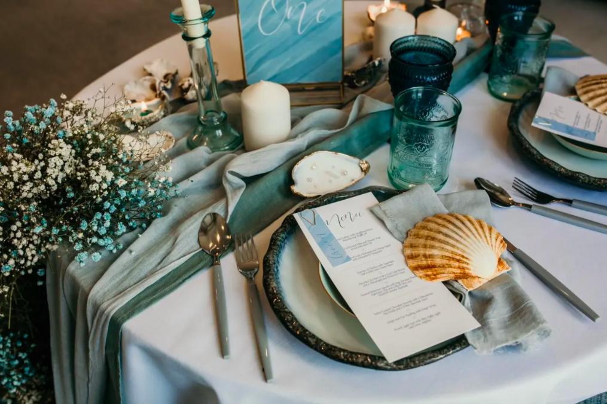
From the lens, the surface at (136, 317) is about 37.3 in away.
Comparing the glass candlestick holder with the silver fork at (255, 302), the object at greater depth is the glass candlestick holder.
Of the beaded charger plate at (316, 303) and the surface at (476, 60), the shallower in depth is the beaded charger plate at (316, 303).
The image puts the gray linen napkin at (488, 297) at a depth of 36.2 in.
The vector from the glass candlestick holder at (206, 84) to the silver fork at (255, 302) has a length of 14.9 in.
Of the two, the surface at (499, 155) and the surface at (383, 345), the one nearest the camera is the surface at (383, 345).
